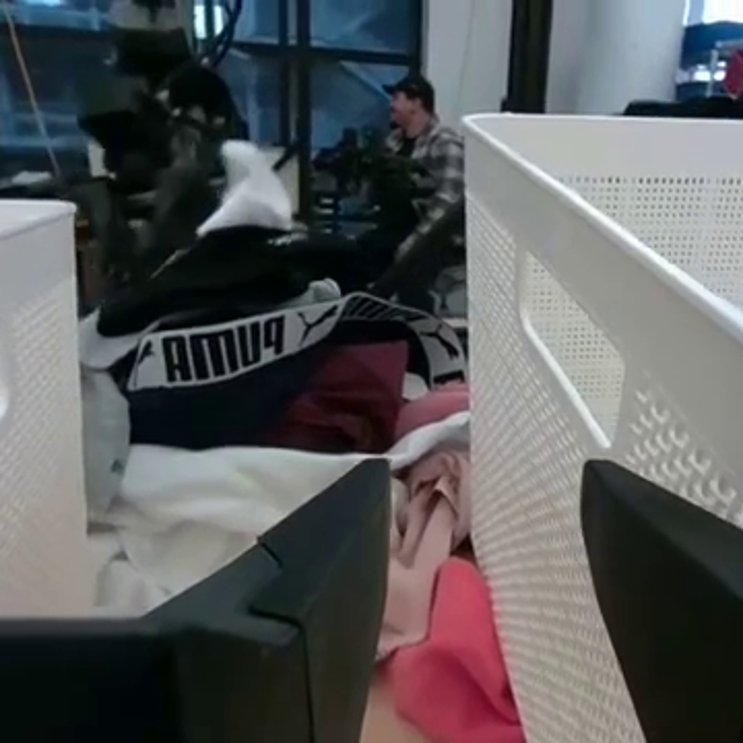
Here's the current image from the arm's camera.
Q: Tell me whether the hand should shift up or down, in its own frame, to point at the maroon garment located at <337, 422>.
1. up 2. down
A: 2.
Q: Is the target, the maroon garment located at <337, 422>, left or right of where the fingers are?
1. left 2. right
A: 1.
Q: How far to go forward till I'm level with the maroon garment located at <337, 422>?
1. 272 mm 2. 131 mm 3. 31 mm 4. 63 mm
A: 1.
